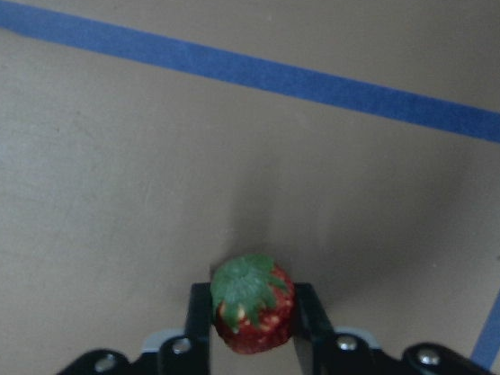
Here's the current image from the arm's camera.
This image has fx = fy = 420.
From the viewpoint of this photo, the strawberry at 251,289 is 138 mm away.
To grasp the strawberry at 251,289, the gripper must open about 28 mm.
